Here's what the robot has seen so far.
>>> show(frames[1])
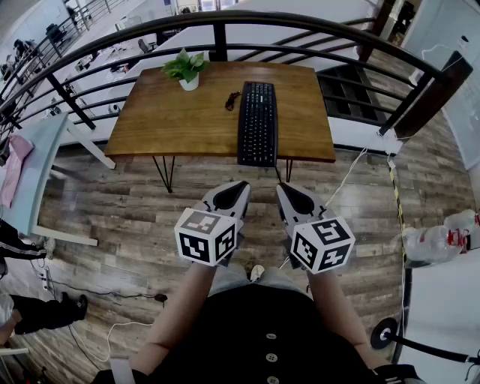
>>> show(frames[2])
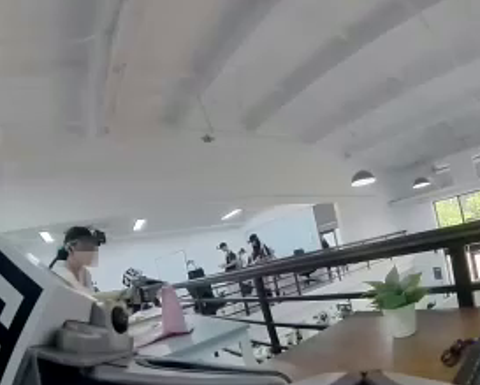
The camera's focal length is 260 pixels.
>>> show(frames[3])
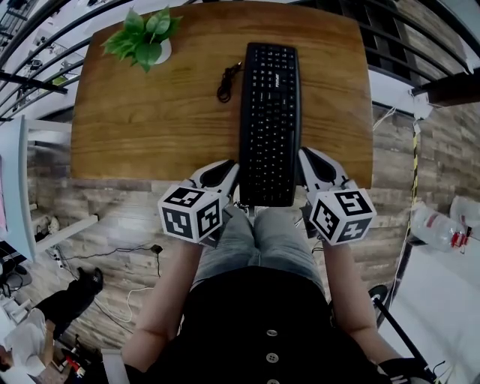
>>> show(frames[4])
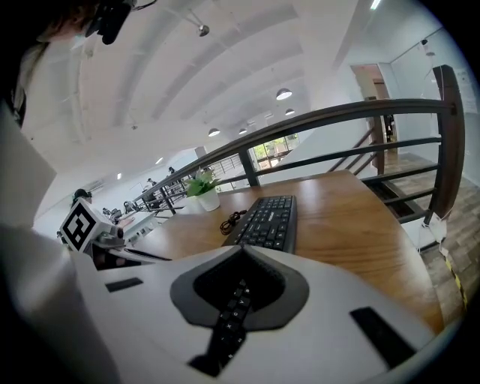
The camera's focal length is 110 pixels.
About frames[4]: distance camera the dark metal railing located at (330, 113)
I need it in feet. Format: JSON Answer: {"value_ft": 1.2}
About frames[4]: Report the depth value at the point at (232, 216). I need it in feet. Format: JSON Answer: {"value_ft": 1.2}
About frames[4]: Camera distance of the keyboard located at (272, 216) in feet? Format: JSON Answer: {"value_ft": 1.0}
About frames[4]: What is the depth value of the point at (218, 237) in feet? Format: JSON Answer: {"value_ft": 1.1}
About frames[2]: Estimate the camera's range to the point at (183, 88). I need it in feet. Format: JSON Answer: {"value_ft": 13.2}
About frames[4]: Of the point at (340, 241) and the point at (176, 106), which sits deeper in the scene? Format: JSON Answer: {"value": "point at (176, 106)"}
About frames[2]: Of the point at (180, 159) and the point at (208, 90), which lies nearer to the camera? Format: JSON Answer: {"value": "point at (208, 90)"}
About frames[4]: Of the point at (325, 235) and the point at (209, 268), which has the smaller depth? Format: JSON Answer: {"value": "point at (209, 268)"}
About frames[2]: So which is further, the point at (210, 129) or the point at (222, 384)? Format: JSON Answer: {"value": "point at (210, 129)"}
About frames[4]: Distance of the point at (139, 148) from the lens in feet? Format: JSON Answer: {"value_ft": 10.7}
